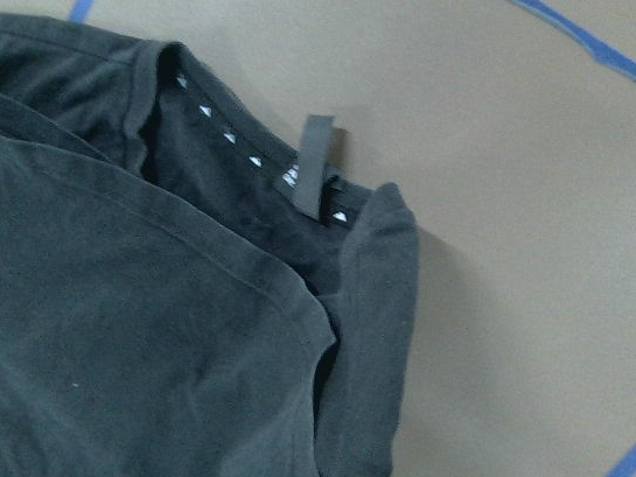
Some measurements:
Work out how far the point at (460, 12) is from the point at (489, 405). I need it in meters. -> 0.211 meters
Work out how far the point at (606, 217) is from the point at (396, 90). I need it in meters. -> 0.126 meters
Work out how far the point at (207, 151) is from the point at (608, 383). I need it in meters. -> 0.253 meters
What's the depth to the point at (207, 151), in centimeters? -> 30.8 centimeters
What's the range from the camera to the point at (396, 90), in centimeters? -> 29.0 centimeters
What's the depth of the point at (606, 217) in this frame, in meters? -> 0.280 meters
